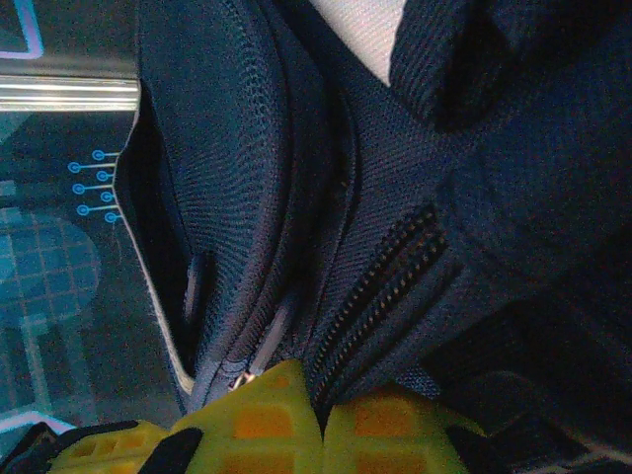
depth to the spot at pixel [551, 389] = 6.3 centimeters
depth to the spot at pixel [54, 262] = 62.6 centimeters
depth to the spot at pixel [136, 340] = 67.5 centimeters
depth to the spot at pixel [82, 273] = 64.3 centimeters
